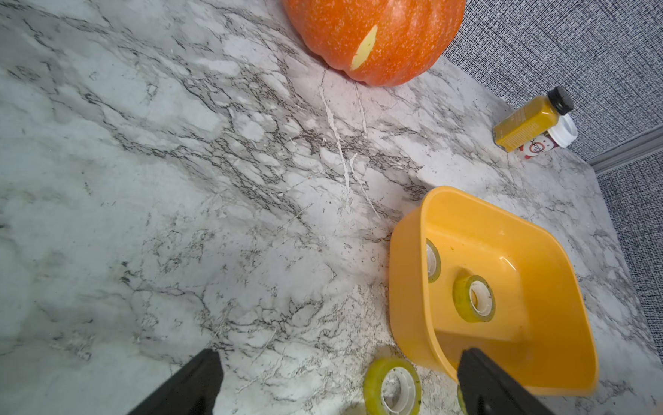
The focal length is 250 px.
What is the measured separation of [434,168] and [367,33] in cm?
17.8

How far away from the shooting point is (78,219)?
6.44 inches

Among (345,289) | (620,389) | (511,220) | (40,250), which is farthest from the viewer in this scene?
(620,389)

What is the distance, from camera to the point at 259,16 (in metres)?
0.298

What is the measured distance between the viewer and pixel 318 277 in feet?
0.715

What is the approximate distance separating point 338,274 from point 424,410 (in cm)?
13.6

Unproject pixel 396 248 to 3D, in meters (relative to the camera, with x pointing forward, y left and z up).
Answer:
(0.237, -0.062, -0.037)

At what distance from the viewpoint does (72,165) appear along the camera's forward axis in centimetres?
17.3

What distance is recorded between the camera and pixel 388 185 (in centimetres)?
29.5

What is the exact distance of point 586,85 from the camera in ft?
1.666

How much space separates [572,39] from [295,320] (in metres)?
0.639

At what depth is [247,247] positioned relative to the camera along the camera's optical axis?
0.202 metres

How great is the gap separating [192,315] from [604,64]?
2.460ft

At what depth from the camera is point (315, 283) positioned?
0.705 ft

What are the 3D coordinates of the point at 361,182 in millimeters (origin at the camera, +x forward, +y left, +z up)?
(278, -34, 25)

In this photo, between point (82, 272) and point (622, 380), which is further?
point (622, 380)

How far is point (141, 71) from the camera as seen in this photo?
0.707 ft

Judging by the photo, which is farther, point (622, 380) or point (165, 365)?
point (622, 380)

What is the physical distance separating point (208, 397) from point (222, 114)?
211mm

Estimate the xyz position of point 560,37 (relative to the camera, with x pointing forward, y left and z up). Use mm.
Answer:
(453, -409, 284)

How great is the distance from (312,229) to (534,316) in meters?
0.298

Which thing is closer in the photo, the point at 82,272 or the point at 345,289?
the point at 82,272

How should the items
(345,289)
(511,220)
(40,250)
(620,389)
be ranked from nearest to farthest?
(40,250), (345,289), (511,220), (620,389)
